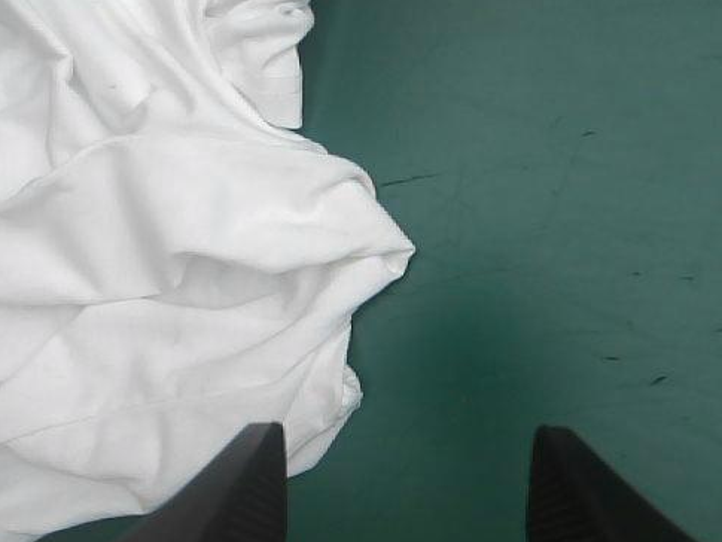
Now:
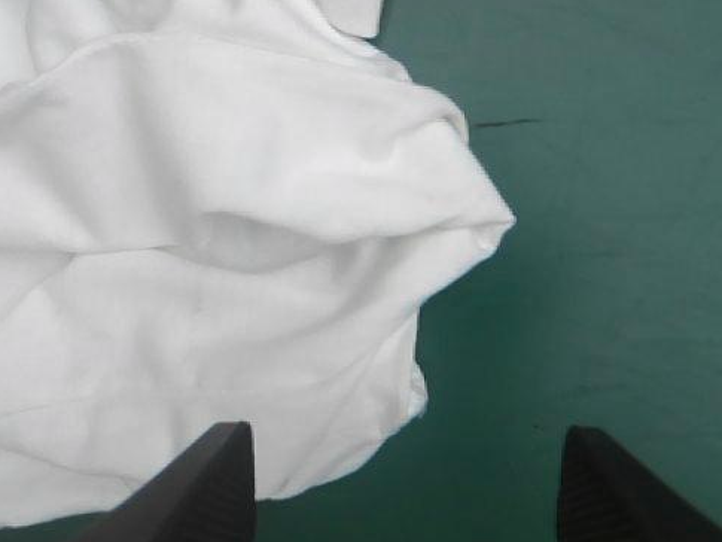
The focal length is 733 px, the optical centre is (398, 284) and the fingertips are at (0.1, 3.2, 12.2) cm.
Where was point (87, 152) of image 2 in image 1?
[89, 224]
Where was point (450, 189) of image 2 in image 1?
[361, 228]
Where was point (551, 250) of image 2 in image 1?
[449, 272]
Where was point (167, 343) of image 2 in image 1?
[155, 366]
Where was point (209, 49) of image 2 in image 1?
[173, 142]
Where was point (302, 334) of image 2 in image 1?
[258, 349]
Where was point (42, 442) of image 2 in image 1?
[60, 454]
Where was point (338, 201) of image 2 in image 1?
[275, 241]
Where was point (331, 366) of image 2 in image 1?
[280, 369]
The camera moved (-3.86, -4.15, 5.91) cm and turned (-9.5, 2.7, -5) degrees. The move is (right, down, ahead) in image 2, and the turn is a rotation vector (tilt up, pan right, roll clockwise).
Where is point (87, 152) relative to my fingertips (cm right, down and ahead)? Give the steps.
Same point in image 1: (89, 224)
Lens distortion: small
Corrected for the turn = (89, 224) rotated by (9.5, -2.7, 5) degrees = (49, 66)
Parallax in y = 66 − 152 = -86 px
Pixels from centre = 66 − 284 = -218 px
Depth = (focal length × move down − pixels from centre × move ahead) ÷ parallax = (733 × (-4.15) − (-218) × 5.91) ÷ (-86) = (-3041.95 − (-1288.38)) ÷ (-86) = -1753.57 ÷ (-86) = 20.4 cm
Right of the camera = (x − centre x) × depth ÷ focal length = (87 − 398) × 20.4 ÷ 733 = -8.7 cm
Down from the camera = (y − centre y) × depth ÷ focal length = (152 − 284) × 20.4 ÷ 733 = -3.7 cm
Offset = (right, down, depth) − fingertips = (-8.7, -3.7, 20.4) − (0.1, 3.2, 12.2) = (-8.8, -6.9, 8.2) cm
Between the fingers? no
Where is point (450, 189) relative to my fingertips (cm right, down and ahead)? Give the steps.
Same point in image 1: (361, 228)
Lens distortion: small
Corrected for the turn = (361, 228) rotated by (9.5, -2.7, 5) degrees = (335, 98)
Parallax in x = 335 − 450 = -115 px
Pixels from centre = 335 − 398 = -63 px
Depth = (focal length × move right − pixels from centre × move ahead) ÷ parallax = (733 × (-3.86) − (-63) × 5.91) ÷ (-115) = (-2829.38 − (-372.33)) ÷ (-115) = -2457.05 ÷ (-115) = 21.4 cm
Right of the camera = (x − centre x) × depth ÷ focal length = (450 − 398) × 21.4 ÷ 733 = 1.5 cm
Down from the camera = (y − centre y) × depth ÷ focal length = (189 − 284) × 21.4 ÷ 733 = -2.8 cm
Offset = (right, down, depth) − fingertips = (1.5, -2.8, 21.4) − (0.1, 3.2, 12.2) = (1.4, -6.0, 9.2) cm
Between the fingers? no
